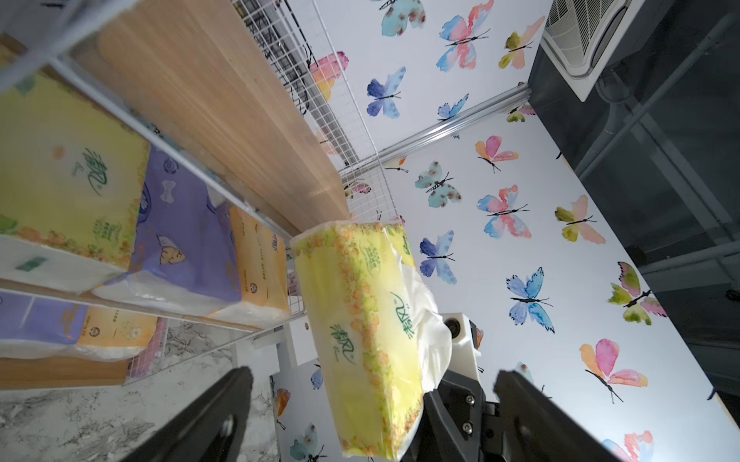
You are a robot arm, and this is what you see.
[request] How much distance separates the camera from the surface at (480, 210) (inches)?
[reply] 28.9 inches
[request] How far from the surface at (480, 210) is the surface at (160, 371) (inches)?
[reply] 31.0 inches
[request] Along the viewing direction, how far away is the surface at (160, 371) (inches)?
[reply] 18.0 inches
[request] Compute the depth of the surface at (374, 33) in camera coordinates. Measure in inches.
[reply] 20.9 inches
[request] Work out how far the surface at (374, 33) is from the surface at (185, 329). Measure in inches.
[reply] 26.9 inches
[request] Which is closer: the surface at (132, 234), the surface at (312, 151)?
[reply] the surface at (132, 234)
